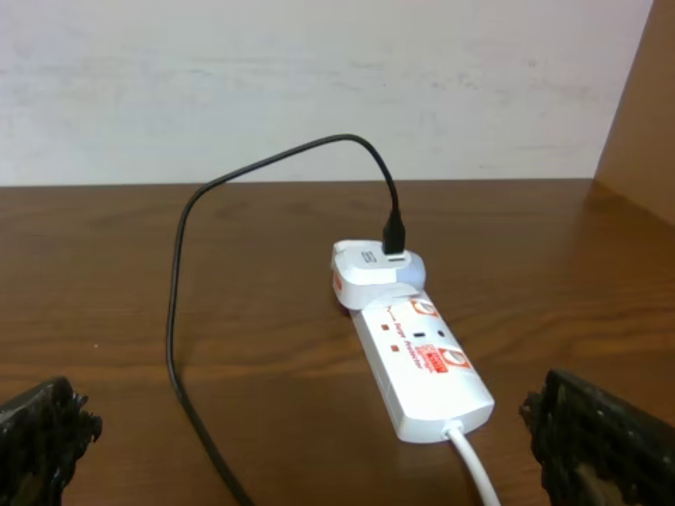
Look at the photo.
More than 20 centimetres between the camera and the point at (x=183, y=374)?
Yes.
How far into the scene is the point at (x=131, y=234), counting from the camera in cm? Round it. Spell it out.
Forty-eight centimetres.
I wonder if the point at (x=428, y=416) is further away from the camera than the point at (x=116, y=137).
No.
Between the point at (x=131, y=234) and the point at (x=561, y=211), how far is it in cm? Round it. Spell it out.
Fifty-four centimetres.
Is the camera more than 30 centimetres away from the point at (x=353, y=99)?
Yes.
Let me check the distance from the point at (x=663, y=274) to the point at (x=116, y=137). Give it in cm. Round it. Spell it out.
Sixty-four centimetres.
